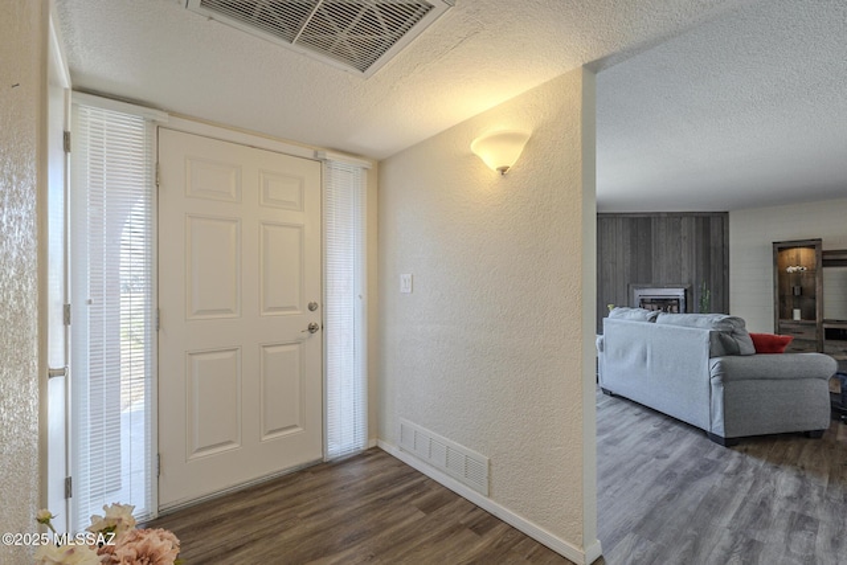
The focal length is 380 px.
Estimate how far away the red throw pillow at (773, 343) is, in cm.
301.2
